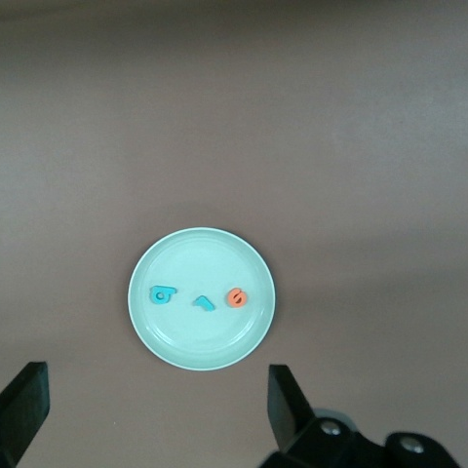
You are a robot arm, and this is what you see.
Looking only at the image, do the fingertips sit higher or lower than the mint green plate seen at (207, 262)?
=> In the image, the fingertips appear lower than the mint green plate seen at (207, 262).
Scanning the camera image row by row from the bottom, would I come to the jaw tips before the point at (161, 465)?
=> No.
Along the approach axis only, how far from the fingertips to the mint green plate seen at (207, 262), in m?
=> The mint green plate: 0.364 metres.
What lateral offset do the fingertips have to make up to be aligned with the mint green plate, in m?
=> It's 0.043 metres right.
